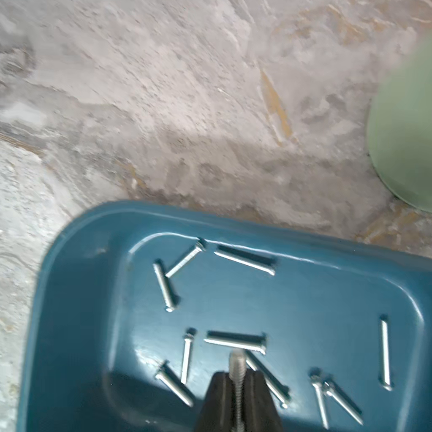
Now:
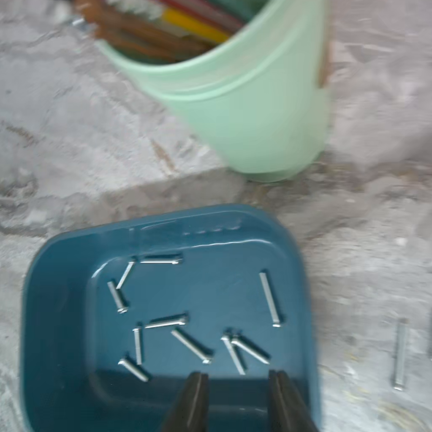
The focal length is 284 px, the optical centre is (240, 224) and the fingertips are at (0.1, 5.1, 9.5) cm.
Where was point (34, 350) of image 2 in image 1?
[46, 341]
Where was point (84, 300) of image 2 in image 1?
[112, 279]
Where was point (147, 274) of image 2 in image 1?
[216, 271]
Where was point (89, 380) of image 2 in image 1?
[102, 382]
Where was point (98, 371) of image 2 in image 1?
[116, 374]
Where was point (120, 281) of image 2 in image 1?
[174, 268]
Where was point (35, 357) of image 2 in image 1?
[46, 350]
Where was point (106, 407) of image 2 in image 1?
[118, 421]
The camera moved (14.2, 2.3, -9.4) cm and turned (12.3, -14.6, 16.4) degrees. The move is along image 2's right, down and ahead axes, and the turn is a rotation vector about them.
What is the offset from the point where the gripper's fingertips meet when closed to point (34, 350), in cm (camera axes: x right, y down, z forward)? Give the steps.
In image 1: (46, 341)
Lens distortion: small
Corrected for the turn = (46, 341) rotated by (-12.3, 14.6, -16.4) degrees = (167, 443)
Shift in x = 167 - 34 = 133 px
Pixels from centre = 167 - 240 = -73 px
Depth = (focal length * move right - pixels from centre * move ahead) / shift = (284 * 14.2 - (-73) * (-9.4)) / 133 = (4032.8 - 686.2) / 133 = 3346.6 / 133 = 25.2 cm
Right of the camera ~ -18.3 cm
Down from the camera ~ 10.4 cm
Offset = (right, down, depth) - fingertips = (-18.3, 10.4, 25.2) - (0.1, 5.1, 9.5) = (-18.4, 5.3, 15.7) cm
If I closed now, would that point be between the fingertips? no
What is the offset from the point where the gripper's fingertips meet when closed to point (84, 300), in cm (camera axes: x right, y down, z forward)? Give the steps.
In image 1: (112, 279)
Lens distortion: small
Corrected for the turn = (112, 279) rotated by (-12.3, 14.6, -16.4) degrees = (214, 364)
Shift in x = 214 - 84 = 130 px
Pixels from centre = 214 - 240 = -26 px
Depth = (focal length * move right - pixels from centre * move ahead) / shift = (284 * 14.2 - (-26) * (-9.4)) / 130 = (4032.8 - 244.4) / 130 = 3788.4 / 130 = 29.1 cm
Right of the camera ~ -16.0 cm
Down from the camera ~ 7.3 cm
Offset = (right, down, depth) - fingertips = (-16.0, 7.3, 29.1) - (0.1, 5.1, 9.5) = (-16.1, 2.2, 19.6) cm
If I closed now, would that point be between the fingertips? no
